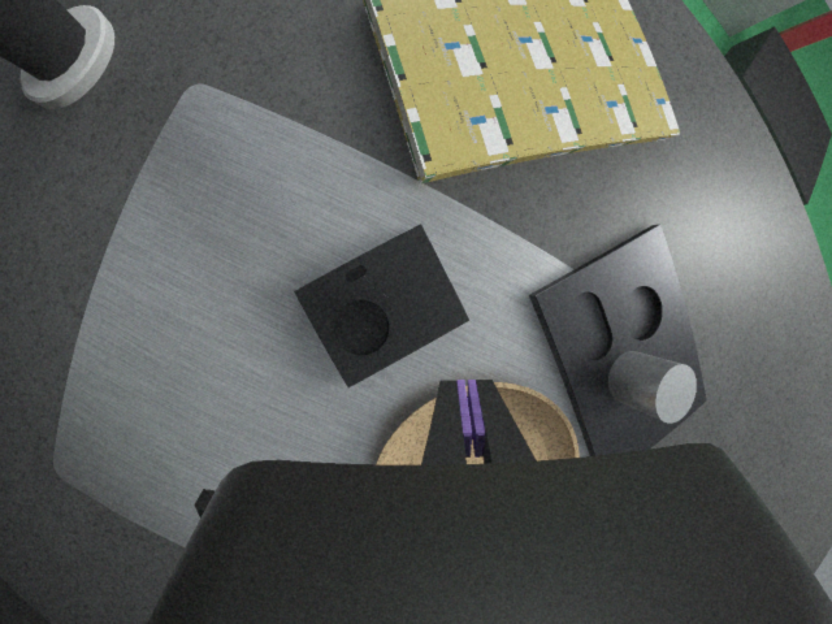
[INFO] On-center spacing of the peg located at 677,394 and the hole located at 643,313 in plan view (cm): 5
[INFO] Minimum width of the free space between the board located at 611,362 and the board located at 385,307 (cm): 5
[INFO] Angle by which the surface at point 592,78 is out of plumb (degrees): 90
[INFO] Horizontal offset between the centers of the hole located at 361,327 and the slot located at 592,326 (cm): 18
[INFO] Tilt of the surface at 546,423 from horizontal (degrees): 25
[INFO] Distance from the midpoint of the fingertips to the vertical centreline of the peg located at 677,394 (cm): 20
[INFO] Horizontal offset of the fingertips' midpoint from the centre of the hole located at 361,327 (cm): 2
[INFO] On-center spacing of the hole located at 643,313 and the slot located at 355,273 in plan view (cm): 23
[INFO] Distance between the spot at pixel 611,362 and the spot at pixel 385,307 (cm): 19
